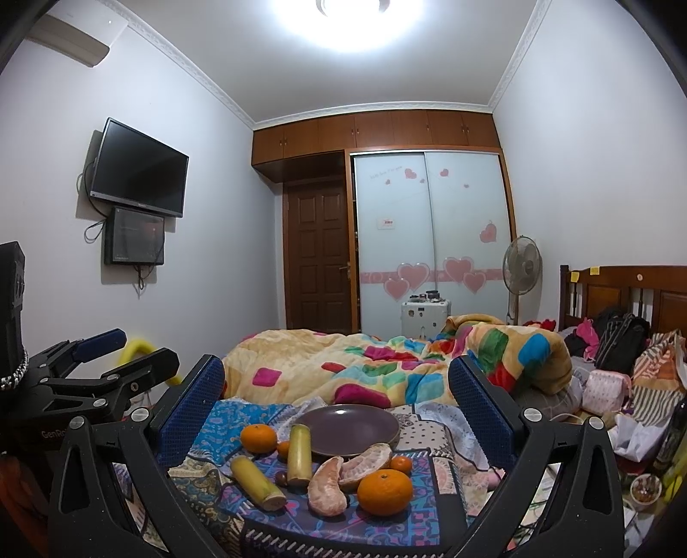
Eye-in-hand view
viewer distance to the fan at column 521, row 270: 155.0cm
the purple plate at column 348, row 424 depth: 46.4cm
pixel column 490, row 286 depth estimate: 206.6cm
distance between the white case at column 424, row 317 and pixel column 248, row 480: 177.6cm
